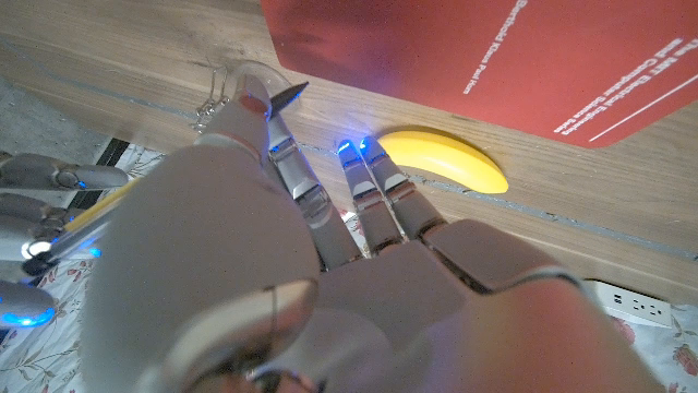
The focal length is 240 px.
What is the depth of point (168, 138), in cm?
53.8
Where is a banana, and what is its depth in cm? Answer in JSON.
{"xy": [425, 151], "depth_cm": 25.0}
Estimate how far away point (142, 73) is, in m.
0.333
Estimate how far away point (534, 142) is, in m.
0.226
